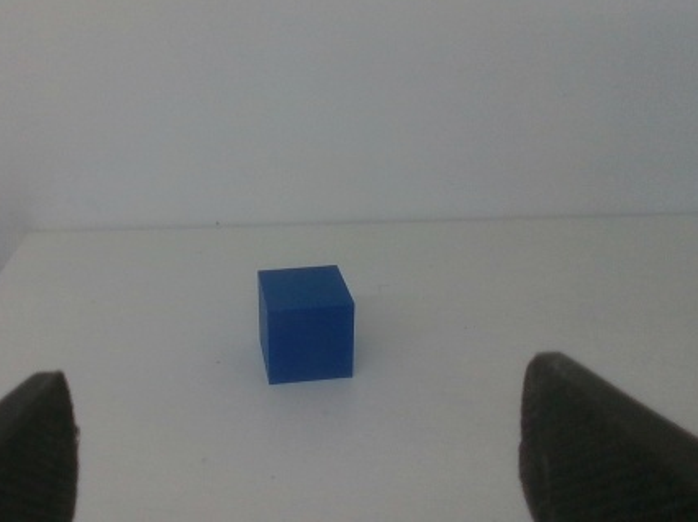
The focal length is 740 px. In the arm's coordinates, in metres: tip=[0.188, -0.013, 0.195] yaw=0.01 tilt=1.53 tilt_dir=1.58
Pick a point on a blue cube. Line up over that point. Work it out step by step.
Blue cube: pixel (303, 293)
Spot straight below the gripper: below the image
Gap right in the image ≈ 0.011 m
Gap up in the image ≈ 0.303 m
Image right, in the arm's axes = (cos(yaw), sin(yaw)) = (cos(0.01), sin(0.01)) = (1.000, 0.010)
Image up, in the arm's axes = (-sin(yaw), cos(yaw)) = (-0.010, 1.000)
Move = gap right * image right + gap up * image up = 0.011 * (1.000, 0.010) + 0.303 * (-0.010, 1.000) = (0.008, 0.303) m
Target = tip + move = (0.188, -0.013) + (0.008, 0.303) = (0.196, 0.290) m
Length of the move = sqrt(0.008^2 + 0.303^2) = 0.303 m
Lined up before moving (within 0.02 m)? 0.303 >= 0.02, so no
